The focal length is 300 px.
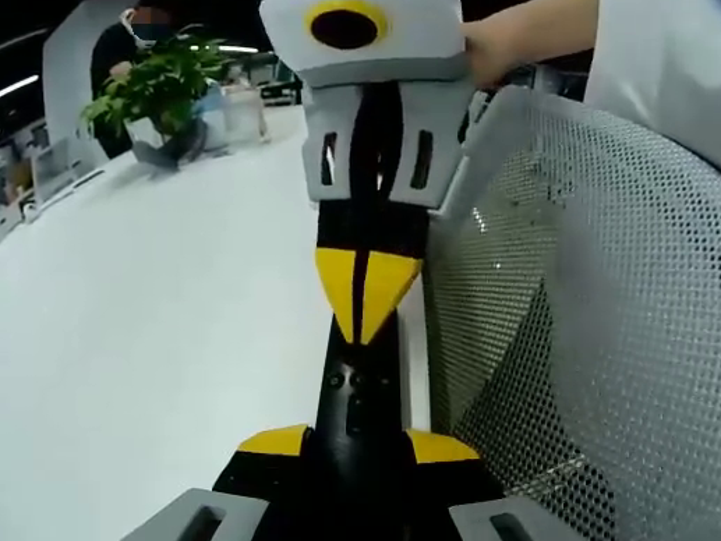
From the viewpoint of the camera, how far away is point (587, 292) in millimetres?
123

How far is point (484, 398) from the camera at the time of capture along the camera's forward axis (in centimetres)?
14.8

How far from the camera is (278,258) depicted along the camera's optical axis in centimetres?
23.4

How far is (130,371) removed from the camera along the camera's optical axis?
5.45 inches

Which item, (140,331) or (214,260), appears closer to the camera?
(140,331)

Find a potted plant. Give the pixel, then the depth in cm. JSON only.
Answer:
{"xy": [158, 82], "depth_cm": 40.0}

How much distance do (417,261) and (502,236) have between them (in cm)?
10.4

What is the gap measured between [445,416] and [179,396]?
0.490ft

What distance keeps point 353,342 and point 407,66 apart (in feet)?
0.42

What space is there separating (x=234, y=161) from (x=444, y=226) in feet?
1.38

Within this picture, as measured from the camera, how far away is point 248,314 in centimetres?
18.4

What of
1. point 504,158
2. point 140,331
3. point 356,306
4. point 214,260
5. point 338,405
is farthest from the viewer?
point 214,260

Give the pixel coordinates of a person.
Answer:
(142, 35)

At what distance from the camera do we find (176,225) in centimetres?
28.9

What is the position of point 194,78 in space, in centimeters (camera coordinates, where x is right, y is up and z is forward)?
(-34.5, 40.6, 44.9)

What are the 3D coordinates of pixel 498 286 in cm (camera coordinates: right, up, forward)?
(9.1, -1.0, 17.9)

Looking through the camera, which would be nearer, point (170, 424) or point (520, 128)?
point (170, 424)

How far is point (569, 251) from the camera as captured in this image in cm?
13.9

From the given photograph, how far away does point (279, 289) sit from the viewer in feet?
0.67

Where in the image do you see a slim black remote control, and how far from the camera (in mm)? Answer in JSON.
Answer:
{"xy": [353, 395], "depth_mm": 115}

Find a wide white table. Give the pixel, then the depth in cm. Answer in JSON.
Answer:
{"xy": [151, 342], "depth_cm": 15.9}
